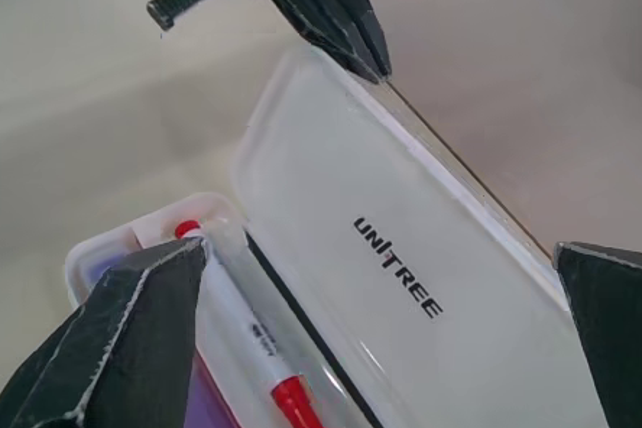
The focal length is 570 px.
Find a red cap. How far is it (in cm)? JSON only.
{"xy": [289, 394], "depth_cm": 23.6}
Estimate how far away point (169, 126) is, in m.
0.338
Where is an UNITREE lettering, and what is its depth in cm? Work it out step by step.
Position in the image: (382, 246)
Edge pixels: (359, 219), (435, 317)
Size in the image = sqrt((435 - 359)**2 + (317 - 219)**2) = 124 px
True size ~ 5.2 cm
Depth = focal length * true size / size in the image = 570 * 5.2 / 124 = 23.9 cm
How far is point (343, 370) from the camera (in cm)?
24.9
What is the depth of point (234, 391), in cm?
24.0
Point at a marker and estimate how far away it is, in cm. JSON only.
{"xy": [253, 339], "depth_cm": 25.6}
